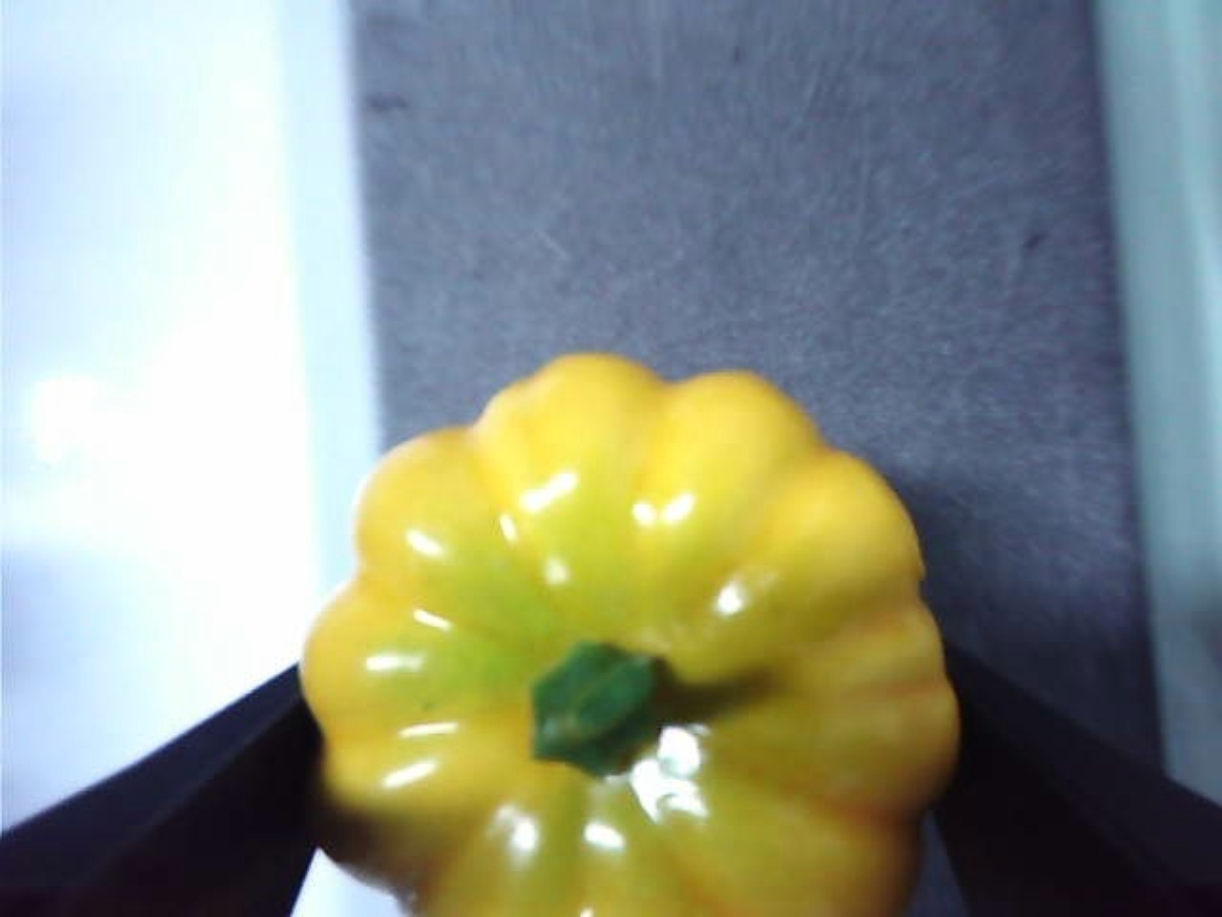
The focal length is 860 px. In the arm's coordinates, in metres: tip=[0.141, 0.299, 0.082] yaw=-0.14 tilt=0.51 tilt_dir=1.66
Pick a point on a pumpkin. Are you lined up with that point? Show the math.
Pumpkin: pixel (631, 631)
Where the gripper would land: (632, 663)
Gap right in the picture ≈ 0.004 m
Gap up in the picture ≈ 0.007 m
Picture right, in the arm's axes = (cos(yaw), sin(yaw)) = (cos(-0.14), sin(-0.14)) = (0.990, -0.140)
Picture up, in the arm's axes = (-sin(yaw), cos(yaw)) = (0.140, 0.990)
Move = gap right × picture right + gap up × picture up = 0.004 × (0.990, -0.140) + 0.007 × (0.140, 0.990) = (0.005, 0.006) m
Goal = tip + move = (0.141, 0.299) + (0.005, 0.006) = (0.146, 0.305) m
Distance to move = √(0.005² + 0.006²) = 0.008 m
Lined up (within 0.02 m)? 0.008 < 0.02, so yes
